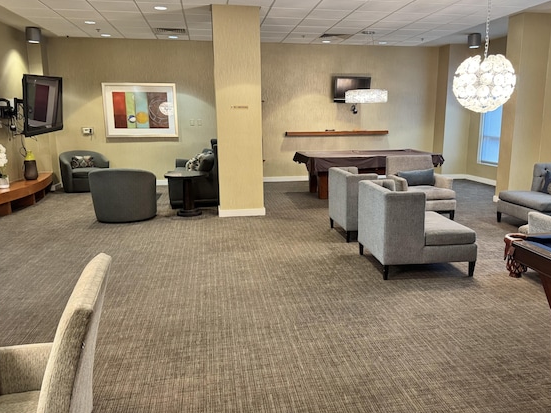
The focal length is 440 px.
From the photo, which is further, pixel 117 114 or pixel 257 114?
pixel 117 114

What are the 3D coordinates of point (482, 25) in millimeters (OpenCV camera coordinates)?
(3845, -3361, 7943)

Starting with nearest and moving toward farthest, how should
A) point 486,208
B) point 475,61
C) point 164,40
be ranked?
point 475,61 < point 486,208 < point 164,40

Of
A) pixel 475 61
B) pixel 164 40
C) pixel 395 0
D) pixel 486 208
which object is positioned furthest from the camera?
pixel 164 40

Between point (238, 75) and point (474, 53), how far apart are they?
6.29 metres

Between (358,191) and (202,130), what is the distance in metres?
5.84

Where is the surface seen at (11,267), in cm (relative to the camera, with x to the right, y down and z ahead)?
(-272, 63, 464)

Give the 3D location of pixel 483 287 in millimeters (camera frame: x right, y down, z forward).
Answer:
(1885, 734, 3909)

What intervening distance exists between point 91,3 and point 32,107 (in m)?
2.24

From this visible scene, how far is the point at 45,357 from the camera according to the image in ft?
5.79

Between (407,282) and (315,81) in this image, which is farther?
(315,81)

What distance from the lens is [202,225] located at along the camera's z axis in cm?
632

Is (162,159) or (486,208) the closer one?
(486,208)

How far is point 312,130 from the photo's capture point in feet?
33.8

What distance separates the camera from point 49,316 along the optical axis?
3493 millimetres

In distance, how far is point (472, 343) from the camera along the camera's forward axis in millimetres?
2937

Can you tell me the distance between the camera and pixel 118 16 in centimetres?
703

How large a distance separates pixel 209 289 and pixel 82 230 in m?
2.98

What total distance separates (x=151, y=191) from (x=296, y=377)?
4.60 m

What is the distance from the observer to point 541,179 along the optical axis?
6047 mm

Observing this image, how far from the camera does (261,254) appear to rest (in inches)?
196

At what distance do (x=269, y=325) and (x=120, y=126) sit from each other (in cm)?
771

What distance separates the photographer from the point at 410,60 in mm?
10381
